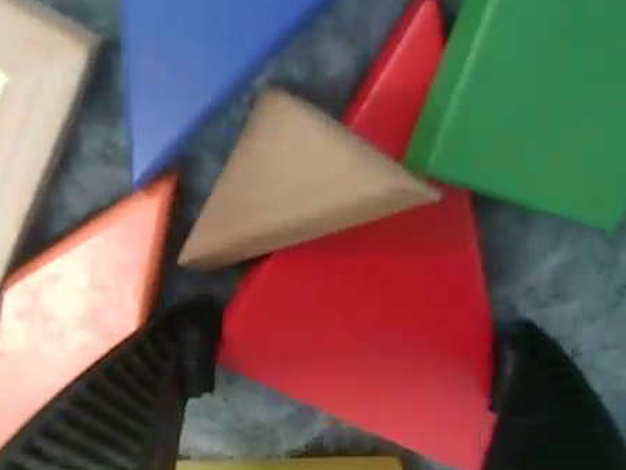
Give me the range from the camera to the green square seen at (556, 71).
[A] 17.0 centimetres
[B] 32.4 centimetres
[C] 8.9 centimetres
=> [C] 8.9 centimetres
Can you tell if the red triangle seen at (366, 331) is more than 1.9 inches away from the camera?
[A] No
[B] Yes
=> [B] Yes
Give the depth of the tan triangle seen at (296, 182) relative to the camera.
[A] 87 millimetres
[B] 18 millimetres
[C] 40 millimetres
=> [A] 87 millimetres
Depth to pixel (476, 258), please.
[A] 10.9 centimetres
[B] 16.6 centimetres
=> [A] 10.9 centimetres
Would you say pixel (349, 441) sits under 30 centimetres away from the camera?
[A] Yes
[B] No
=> [A] Yes
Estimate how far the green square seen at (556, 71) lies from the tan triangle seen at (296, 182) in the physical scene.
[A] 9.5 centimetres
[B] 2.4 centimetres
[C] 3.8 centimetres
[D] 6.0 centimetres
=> [C] 3.8 centimetres
